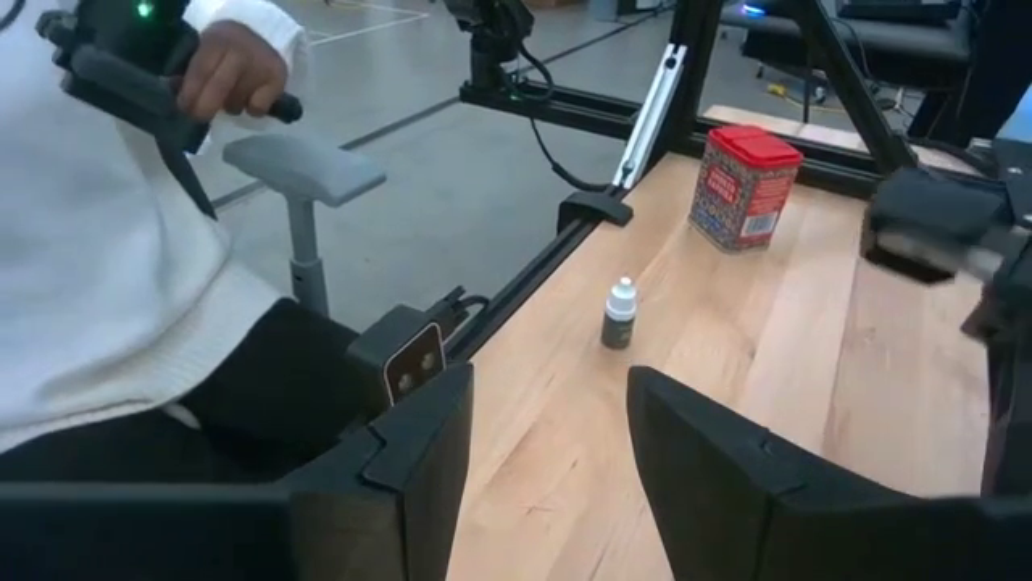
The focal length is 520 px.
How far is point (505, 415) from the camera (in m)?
0.290
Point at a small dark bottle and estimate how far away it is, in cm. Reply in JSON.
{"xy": [620, 315], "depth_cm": 31.7}
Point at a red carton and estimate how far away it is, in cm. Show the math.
Position in the image: (745, 189)
Edges: (716, 246), (762, 131)
Size in pixels = √((762 − 716)² + (246 − 131)²) = 124 px
Actual size ≈ 9.4 cm
Distance from the camera = focal length × actual size ÷ size in pixels = 520 × 9.4 ÷ 124 = 39.4 cm
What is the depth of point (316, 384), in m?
0.583
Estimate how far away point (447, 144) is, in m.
2.475
